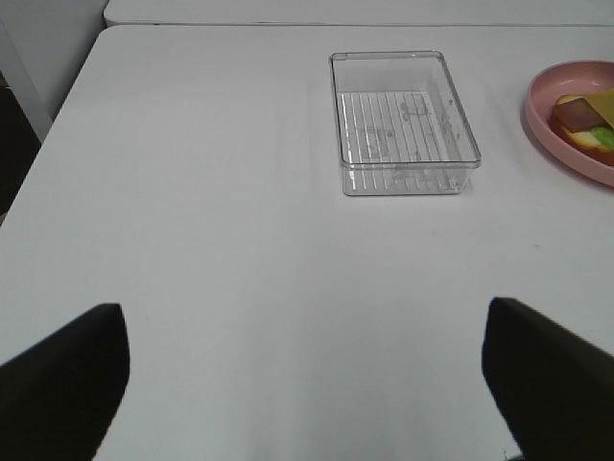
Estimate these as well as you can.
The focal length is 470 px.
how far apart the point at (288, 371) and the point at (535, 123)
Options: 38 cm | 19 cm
38 cm
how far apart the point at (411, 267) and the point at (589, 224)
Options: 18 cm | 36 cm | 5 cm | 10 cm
18 cm
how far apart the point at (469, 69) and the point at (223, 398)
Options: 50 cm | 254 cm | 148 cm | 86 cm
50 cm
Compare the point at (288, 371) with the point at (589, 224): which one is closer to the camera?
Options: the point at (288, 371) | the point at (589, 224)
the point at (288, 371)
